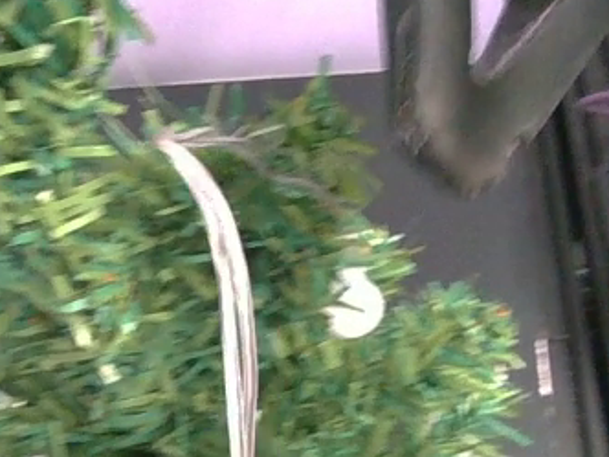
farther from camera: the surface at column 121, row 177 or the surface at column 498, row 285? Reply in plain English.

Between the surface at column 121, row 177 and the surface at column 498, row 285, the one lying at greater depth is the surface at column 498, row 285.

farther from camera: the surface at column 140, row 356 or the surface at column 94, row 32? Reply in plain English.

Between the surface at column 140, row 356 and the surface at column 94, row 32, the one lying at greater depth is the surface at column 140, row 356.

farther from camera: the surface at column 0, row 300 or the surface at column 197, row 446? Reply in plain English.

Between the surface at column 0, row 300 and the surface at column 197, row 446, the one lying at greater depth is the surface at column 197, row 446.

